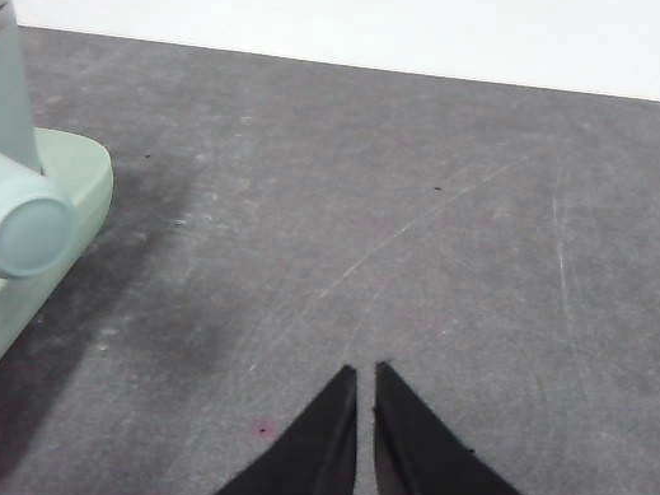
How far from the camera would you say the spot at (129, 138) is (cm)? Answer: 46.6 centimeters
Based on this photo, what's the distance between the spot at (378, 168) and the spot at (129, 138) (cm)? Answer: 19.9 centimeters
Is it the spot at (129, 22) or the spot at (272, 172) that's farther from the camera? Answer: the spot at (129, 22)
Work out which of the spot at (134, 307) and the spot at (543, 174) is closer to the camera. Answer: the spot at (134, 307)
